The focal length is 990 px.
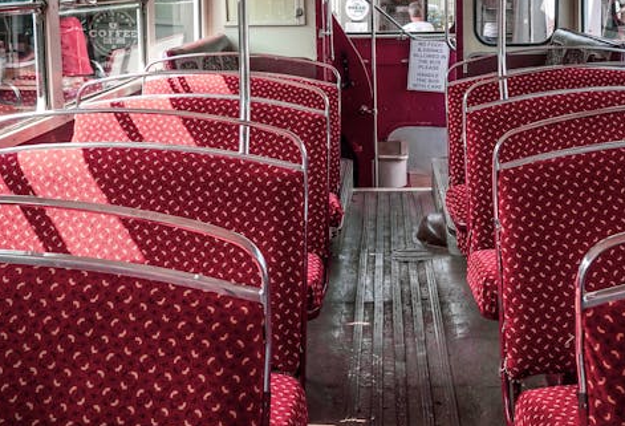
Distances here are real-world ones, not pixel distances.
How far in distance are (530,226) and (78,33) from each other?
3345mm

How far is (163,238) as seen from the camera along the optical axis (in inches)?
81.9

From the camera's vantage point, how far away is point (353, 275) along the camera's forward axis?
14.5 ft

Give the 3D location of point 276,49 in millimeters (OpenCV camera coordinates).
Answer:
(-287, -1310, 7942)

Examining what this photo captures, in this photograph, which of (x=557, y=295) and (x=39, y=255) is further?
(x=557, y=295)

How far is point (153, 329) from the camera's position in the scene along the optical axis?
1376mm

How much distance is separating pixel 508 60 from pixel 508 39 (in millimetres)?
576

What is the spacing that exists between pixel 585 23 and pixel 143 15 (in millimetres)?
3222

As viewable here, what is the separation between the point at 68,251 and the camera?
2143 mm

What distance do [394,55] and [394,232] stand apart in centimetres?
245

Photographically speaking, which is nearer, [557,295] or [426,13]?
[557,295]

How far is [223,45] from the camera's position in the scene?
24.9ft

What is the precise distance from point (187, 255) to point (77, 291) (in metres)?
0.66

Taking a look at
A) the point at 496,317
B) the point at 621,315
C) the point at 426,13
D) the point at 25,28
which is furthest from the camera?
the point at 426,13

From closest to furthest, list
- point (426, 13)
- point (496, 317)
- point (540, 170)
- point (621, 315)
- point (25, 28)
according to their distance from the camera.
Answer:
point (621, 315) < point (540, 170) < point (496, 317) < point (25, 28) < point (426, 13)

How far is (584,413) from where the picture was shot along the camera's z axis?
1.39 meters

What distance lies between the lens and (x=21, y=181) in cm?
231

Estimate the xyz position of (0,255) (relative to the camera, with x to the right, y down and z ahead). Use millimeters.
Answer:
(-431, 58, 1399)

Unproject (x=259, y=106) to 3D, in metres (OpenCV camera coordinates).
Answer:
(-0.18, -0.37, 3.45)

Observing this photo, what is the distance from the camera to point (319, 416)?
2.93 m

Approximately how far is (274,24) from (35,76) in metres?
3.78

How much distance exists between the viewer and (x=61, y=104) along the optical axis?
4.55 metres

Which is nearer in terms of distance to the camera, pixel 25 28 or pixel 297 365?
pixel 297 365
